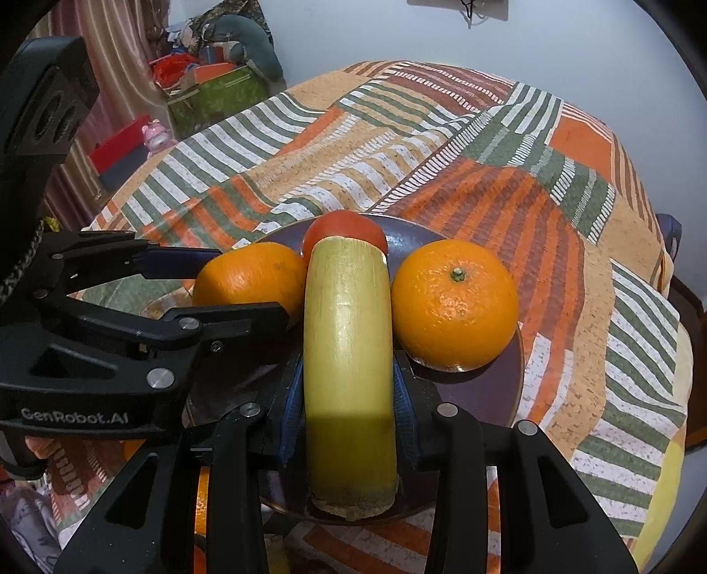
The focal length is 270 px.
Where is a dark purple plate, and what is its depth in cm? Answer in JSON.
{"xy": [486, 389], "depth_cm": 12.0}
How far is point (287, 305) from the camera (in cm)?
12.3
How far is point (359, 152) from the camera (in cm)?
28.2
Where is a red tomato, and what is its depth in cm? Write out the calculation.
Pixel: (345, 225)
Opposite edges: (303, 237), (382, 230)
Size in the image = sqrt((382 - 303)^2 + (237 - 230)^2) = 79 px
Real size ≈ 4.4 cm
Distance from the camera = focal length * real size / size in the image = 270 * 4.4 / 79 = 15.0 cm
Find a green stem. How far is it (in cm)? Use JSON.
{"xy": [458, 275], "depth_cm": 11.0}
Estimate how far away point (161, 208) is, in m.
0.256
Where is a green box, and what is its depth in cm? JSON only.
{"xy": [217, 95], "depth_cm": 96.6}
